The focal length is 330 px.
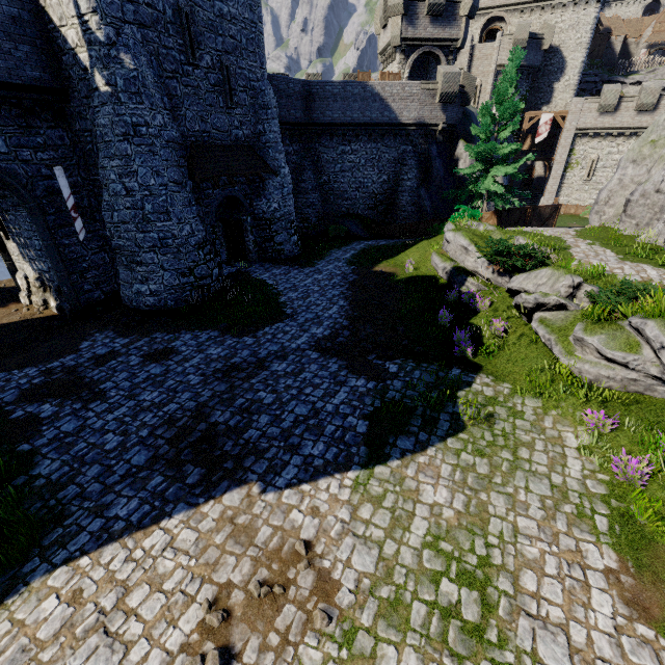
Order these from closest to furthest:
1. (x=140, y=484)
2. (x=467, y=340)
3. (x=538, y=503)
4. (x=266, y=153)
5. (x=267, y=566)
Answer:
(x=267, y=566) → (x=538, y=503) → (x=140, y=484) → (x=467, y=340) → (x=266, y=153)

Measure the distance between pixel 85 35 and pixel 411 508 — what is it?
700 inches

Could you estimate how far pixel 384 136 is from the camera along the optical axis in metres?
26.0

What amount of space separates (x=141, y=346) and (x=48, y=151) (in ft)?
28.9

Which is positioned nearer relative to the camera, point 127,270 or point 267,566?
point 267,566

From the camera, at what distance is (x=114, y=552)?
19.0 ft

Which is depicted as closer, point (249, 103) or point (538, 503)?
point (538, 503)

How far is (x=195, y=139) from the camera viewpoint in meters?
15.4

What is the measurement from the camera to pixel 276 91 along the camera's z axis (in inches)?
864

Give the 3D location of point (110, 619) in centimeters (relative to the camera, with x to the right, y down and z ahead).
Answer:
(-330, 427, 494)

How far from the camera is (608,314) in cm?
930

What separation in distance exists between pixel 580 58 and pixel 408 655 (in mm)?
53463

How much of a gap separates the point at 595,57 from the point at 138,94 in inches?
3314

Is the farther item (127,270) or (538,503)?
(127,270)

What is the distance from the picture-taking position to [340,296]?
16094mm

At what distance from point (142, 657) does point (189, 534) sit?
65.9 inches

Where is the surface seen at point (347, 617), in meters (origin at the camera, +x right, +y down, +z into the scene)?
(0.22, 4.23, 4.93)

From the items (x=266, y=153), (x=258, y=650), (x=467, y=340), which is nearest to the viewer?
(x=258, y=650)

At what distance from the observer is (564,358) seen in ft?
30.5

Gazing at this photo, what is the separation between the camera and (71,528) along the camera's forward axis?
6289 millimetres

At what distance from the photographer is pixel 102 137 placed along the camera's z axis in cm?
1287

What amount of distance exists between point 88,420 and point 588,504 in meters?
11.9

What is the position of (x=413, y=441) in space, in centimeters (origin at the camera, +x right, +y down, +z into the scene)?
(190, 257, 786)
